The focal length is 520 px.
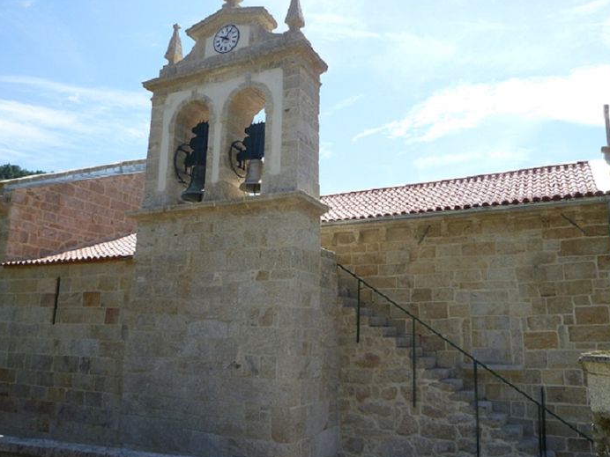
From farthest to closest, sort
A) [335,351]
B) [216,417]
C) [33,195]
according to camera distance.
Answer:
[33,195] > [335,351] > [216,417]

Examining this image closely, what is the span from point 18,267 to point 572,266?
9849 mm

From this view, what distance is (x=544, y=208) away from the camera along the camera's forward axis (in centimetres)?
814

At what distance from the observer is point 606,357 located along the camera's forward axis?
3.39 m

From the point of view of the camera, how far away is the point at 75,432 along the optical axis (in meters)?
8.30

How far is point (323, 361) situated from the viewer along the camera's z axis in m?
7.63

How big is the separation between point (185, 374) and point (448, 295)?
14.7 ft

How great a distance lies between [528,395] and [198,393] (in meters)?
4.87

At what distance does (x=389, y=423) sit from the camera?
7621mm

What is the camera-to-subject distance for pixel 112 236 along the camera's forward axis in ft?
41.6

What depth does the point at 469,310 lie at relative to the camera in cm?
861

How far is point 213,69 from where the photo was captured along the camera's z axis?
7.79 m

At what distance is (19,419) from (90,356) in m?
1.95

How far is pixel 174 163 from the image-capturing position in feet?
26.5

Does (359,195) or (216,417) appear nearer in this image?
(216,417)

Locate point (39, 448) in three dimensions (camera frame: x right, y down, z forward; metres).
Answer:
(-2.74, 2.27, 5.30)

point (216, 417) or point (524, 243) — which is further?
point (524, 243)

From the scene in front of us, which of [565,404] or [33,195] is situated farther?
[33,195]

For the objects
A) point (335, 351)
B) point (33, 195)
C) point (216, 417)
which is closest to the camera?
point (216, 417)

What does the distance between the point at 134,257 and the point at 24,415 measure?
12.4 feet

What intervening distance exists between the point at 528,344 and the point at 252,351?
4.43 meters

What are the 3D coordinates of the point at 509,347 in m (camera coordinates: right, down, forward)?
(3.22, 1.87, 8.25)

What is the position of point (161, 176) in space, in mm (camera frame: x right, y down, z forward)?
(-2245, -816, 8024)
